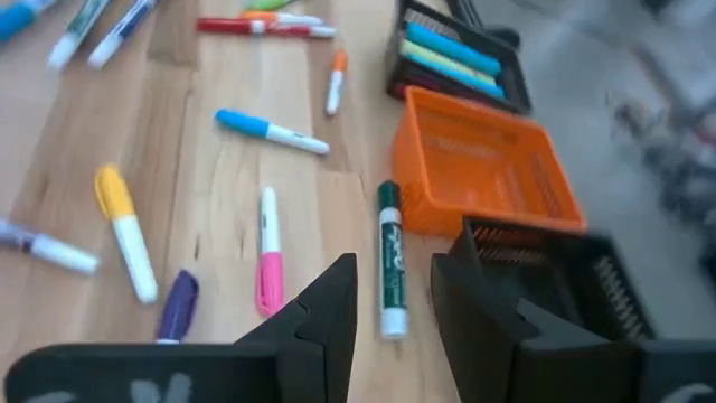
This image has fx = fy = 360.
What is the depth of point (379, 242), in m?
0.276
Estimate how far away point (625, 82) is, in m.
3.089
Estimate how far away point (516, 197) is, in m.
0.354
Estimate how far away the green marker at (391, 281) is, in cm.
27.2
